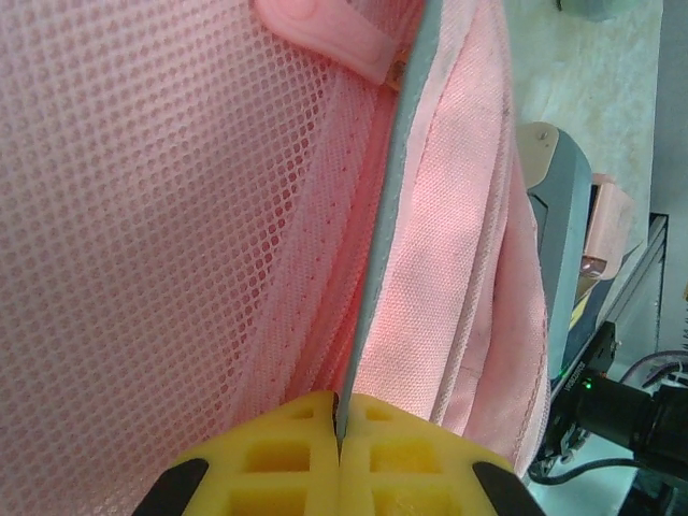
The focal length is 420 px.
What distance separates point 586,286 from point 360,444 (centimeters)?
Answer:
30.1
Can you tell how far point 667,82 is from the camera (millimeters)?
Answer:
507
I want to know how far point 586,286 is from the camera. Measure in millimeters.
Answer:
310
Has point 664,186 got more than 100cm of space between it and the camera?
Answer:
No
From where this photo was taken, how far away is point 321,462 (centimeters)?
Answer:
6.4
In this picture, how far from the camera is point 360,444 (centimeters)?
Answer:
6.9
